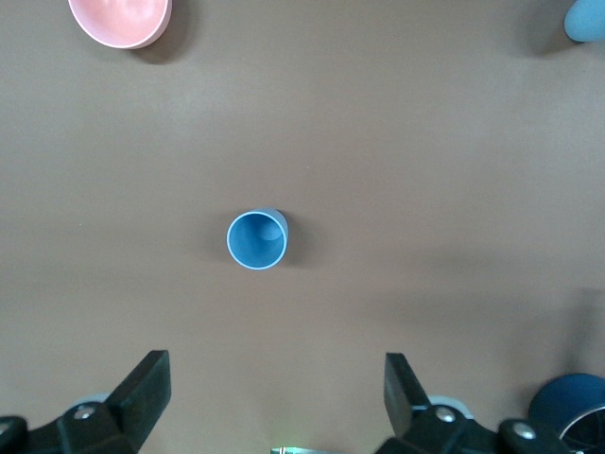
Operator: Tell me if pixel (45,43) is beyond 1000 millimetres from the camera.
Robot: No
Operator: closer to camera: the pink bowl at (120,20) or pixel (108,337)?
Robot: The pink bowl at (120,20)
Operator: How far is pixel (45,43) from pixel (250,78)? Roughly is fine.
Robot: 313 millimetres
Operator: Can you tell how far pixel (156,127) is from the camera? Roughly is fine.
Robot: 561 millimetres
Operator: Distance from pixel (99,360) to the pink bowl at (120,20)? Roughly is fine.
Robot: 564 millimetres
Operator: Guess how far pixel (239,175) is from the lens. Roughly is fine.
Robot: 570 millimetres
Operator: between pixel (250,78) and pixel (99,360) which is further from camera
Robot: Pixel (99,360)
